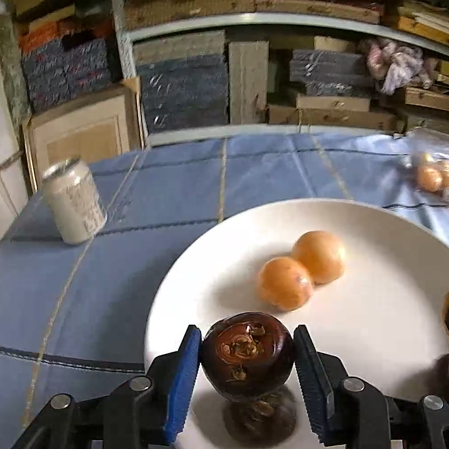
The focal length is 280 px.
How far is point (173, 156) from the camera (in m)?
0.423
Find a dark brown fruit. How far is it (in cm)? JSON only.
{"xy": [247, 354], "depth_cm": 10.5}
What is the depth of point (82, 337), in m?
0.193
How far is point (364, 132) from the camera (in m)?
1.087
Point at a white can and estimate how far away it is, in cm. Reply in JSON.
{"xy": [74, 202], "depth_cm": 24.6}
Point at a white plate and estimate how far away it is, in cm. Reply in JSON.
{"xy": [381, 226], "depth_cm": 23.4}
